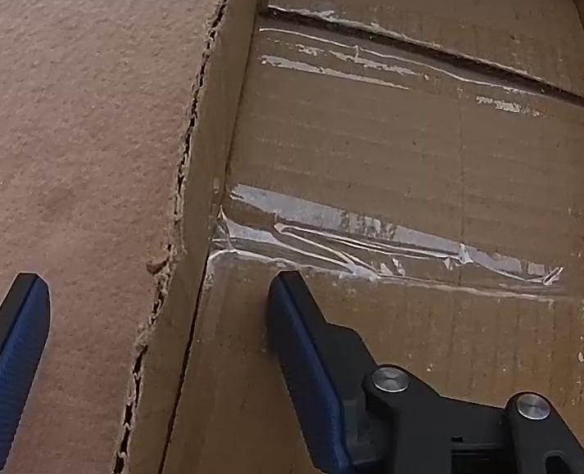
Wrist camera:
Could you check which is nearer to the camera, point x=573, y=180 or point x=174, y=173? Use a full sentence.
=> Measured from the camera, the closer of point x=573, y=180 and point x=174, y=173 is point x=174, y=173.
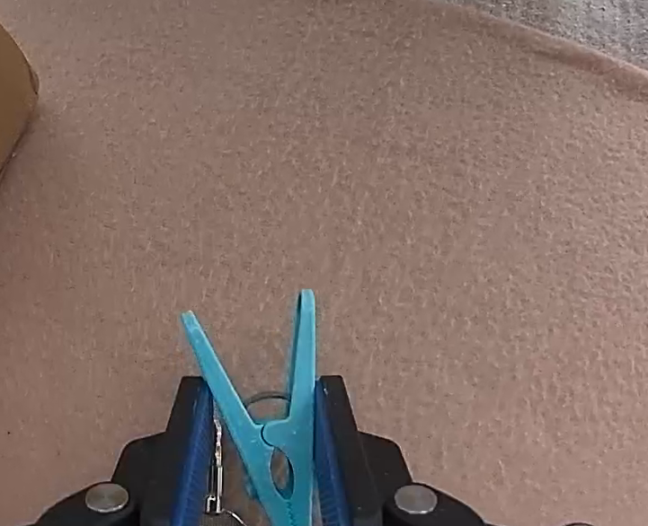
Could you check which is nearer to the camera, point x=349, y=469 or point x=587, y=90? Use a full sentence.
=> Measured from the camera, the closer of point x=349, y=469 and point x=587, y=90 is point x=349, y=469.
